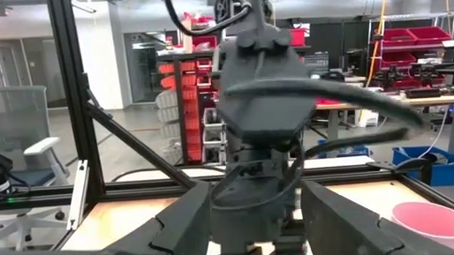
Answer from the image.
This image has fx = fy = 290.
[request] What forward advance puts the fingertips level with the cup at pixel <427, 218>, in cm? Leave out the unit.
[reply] 20
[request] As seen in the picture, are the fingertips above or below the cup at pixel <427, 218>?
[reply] above
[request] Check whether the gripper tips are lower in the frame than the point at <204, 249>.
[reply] no
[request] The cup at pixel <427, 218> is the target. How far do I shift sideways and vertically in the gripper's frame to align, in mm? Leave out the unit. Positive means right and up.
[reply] (233, -153)
